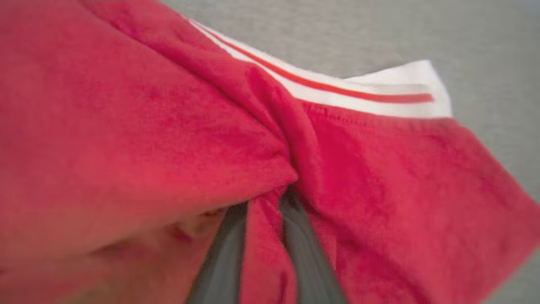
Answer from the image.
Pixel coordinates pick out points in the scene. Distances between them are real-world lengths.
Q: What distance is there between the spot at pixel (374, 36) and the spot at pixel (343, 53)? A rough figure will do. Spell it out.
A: thirty-two millimetres
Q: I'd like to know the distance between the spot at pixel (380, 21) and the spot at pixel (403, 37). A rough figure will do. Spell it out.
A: twenty-two millimetres
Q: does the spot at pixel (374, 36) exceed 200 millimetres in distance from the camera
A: no
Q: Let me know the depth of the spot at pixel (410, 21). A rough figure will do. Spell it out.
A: one hundred sixty-three millimetres
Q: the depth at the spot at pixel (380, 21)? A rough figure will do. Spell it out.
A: one hundred sixty millimetres
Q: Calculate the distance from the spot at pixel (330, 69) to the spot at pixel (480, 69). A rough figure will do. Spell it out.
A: one hundred twenty-seven millimetres
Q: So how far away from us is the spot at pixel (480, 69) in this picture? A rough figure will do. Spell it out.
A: one hundred fifty-seven millimetres
